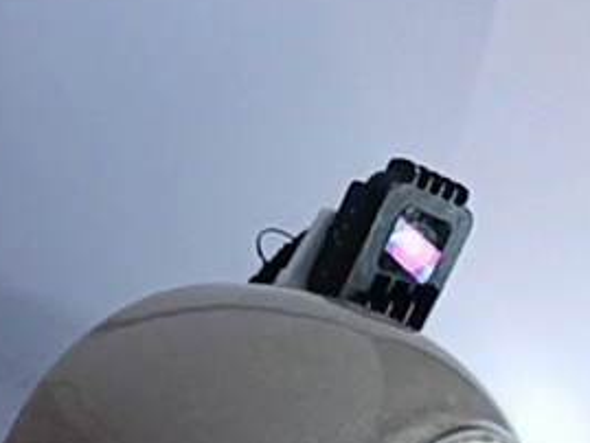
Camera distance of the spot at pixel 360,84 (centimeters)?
75.5 centimeters

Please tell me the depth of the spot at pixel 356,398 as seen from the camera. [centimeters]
10.9 centimeters

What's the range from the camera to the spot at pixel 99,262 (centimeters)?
71.4 centimeters

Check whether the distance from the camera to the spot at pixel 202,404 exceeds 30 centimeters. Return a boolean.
false

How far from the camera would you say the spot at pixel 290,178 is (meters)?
0.745 meters

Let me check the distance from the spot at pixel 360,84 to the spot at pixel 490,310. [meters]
0.274 meters

